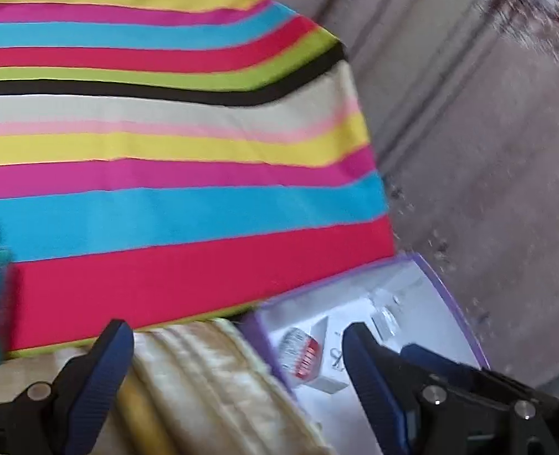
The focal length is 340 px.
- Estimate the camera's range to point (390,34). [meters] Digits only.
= 0.665
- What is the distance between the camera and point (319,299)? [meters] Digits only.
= 0.370
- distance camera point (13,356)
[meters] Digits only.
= 0.147
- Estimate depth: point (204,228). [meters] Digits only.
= 0.301
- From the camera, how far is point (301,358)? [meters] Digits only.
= 0.356
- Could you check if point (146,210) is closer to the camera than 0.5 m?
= Yep.
